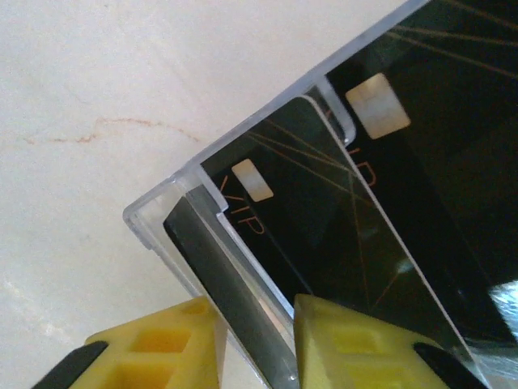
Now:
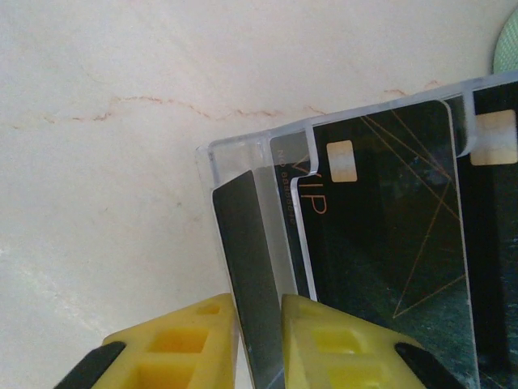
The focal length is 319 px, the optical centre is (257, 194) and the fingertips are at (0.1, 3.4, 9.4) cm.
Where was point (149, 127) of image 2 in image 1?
[134, 150]
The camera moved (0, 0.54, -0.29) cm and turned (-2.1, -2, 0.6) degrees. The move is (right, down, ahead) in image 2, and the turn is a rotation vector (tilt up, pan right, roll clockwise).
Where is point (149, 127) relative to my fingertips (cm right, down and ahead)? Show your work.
Match in image 1: (134, 150)
Lens distortion: small
Without the rotation = (134, 150) rotated by (2.1, 2, -0.6) degrees = (145, 140)
Parallax in y = 140 - 127 = 13 px
Pixels from centre = 140 - 194 = -54 px
Depth = (focal length * move down - pixels from centre * move ahead) / parallax = (319 * 0.54 - (-54) * (-0.29)) / 13 = (172.26 - 15.66) / 13 = 156.6 / 13 = 12.0 cm
Right of the camera = (x - centre x) * depth / focal length = (149 - 257) * 12.0 / 319 = -4.1 cm
Down from the camera = (y - centre y) * depth / focal length = (127 - 194) * 12.0 / 319 = -2.5 cm
From the fingertips = (right, down, depth) - fingertips = (-4.1, -2.5, 12.0) - (0.1, 3.4, 9.4) = (-4.2, -5.9, 2.6) cm
If I closed now, would that point be between the fingertips? no
